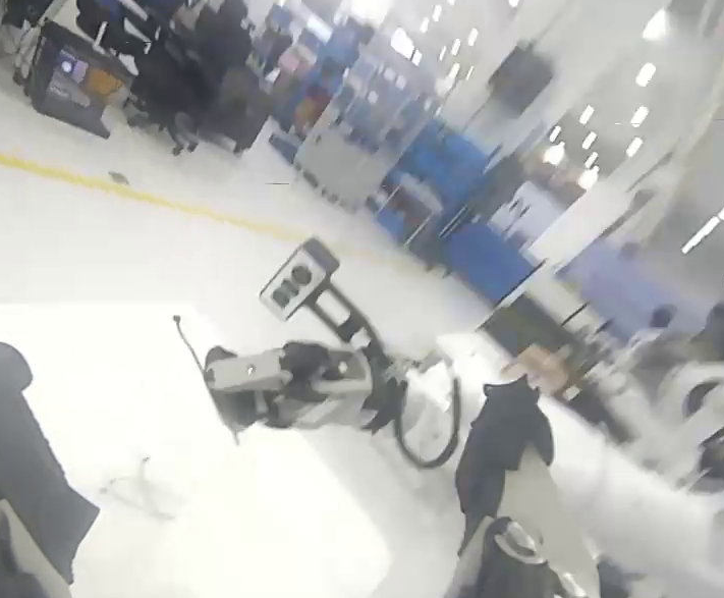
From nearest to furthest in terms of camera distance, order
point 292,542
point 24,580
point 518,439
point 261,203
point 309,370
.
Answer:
point 24,580
point 518,439
point 309,370
point 292,542
point 261,203

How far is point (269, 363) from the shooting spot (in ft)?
0.950

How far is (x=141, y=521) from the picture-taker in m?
0.435

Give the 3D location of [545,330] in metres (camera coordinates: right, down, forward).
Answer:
(1.013, 0.225, 2.927)

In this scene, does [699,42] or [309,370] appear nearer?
[309,370]

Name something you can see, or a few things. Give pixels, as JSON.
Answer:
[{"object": "zip tie", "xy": [186, 341]}]

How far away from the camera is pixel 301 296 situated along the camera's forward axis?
38.0cm

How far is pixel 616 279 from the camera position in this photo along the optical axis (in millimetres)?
6457

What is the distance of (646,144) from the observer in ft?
20.591

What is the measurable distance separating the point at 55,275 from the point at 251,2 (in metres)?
3.570

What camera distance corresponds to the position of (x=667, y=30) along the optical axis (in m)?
5.982

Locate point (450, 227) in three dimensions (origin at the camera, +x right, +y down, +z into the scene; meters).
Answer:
(1.024, -0.818, 6.389)

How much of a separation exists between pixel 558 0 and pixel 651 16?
36.33 inches

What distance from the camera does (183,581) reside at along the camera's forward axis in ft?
1.373

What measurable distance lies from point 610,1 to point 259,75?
391.5cm

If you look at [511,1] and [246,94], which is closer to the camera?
[246,94]

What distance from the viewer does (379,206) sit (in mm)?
6527

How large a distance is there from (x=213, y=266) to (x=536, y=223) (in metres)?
4.852
